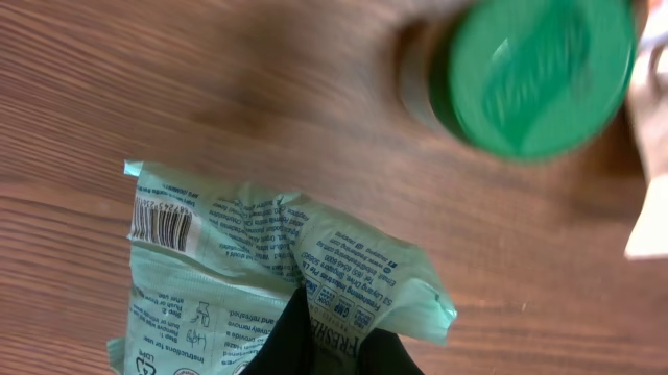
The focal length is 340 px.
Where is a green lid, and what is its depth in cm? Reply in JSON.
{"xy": [541, 53], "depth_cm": 11.4}
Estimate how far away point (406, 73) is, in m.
0.184
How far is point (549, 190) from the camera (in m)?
0.219
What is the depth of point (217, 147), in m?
0.203
